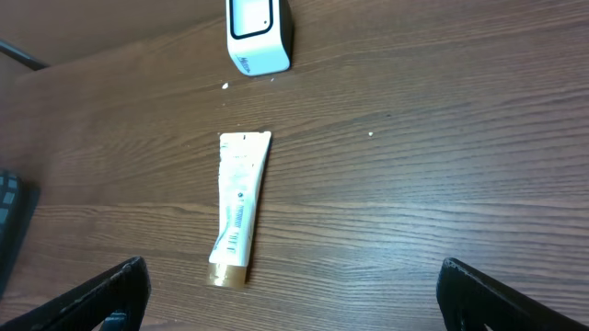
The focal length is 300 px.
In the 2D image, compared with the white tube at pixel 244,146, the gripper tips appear lower.
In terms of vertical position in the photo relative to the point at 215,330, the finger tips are further up.
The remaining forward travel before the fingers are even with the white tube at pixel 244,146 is 33.6 cm.
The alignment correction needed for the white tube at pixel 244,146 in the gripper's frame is 7.2 cm to the left and 8.7 cm down.
